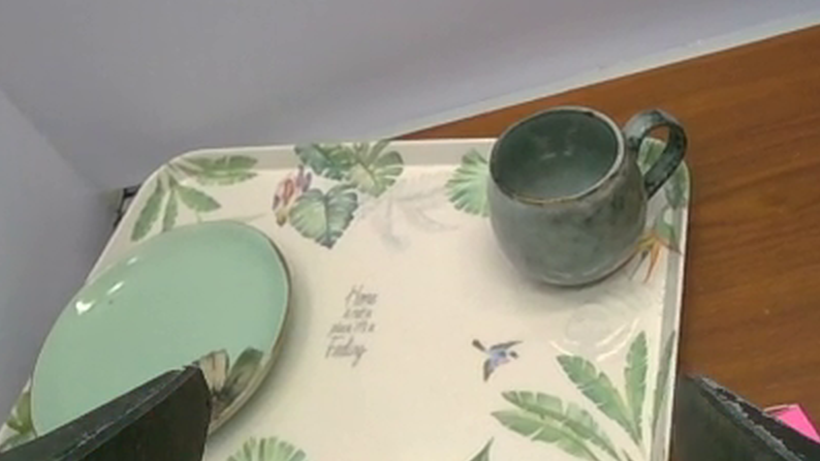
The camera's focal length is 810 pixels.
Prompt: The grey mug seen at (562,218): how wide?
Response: approx. 9.8 centimeters

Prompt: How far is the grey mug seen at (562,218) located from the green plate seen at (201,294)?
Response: approx. 28.3 centimeters

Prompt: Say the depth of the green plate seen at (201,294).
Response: approx. 58.0 centimeters

